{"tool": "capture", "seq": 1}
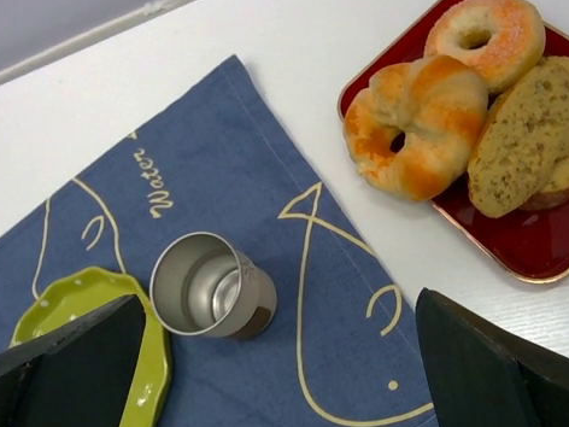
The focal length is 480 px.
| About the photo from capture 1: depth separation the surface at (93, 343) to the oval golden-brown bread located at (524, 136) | 21.2 cm. |
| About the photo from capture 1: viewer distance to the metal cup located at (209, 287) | 40.0 cm. |
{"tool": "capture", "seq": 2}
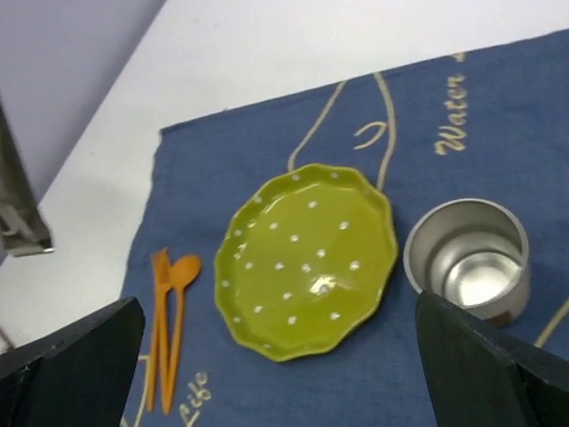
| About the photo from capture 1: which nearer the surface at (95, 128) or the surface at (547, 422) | The surface at (547, 422). |
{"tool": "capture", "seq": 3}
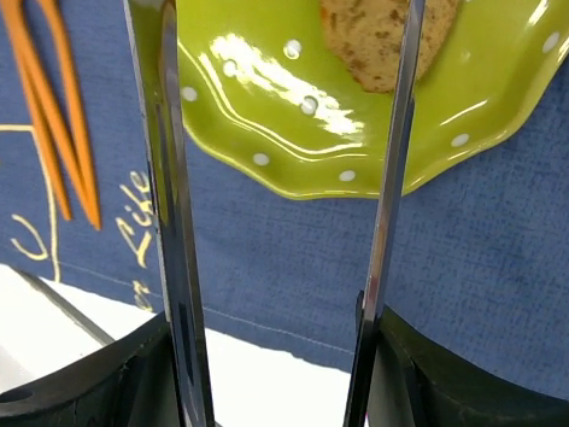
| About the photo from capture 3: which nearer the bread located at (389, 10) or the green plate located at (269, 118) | The bread. |
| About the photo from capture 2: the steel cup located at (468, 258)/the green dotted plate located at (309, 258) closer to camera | The steel cup. |
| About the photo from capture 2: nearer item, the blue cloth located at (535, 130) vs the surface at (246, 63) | The blue cloth located at (535, 130). |
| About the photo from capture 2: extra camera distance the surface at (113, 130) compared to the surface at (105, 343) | 65.3 cm. |
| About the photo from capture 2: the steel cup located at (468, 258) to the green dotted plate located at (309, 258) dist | 15.4 cm. |
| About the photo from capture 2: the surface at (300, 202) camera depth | 49.3 cm. |
